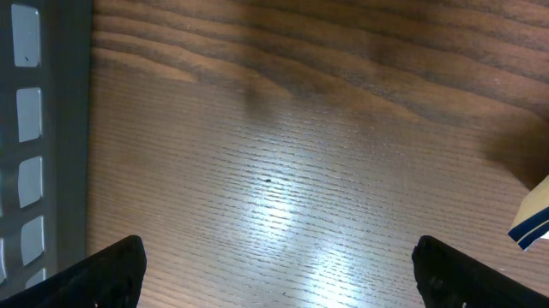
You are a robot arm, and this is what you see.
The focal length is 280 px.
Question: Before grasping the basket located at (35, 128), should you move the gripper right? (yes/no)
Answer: No.

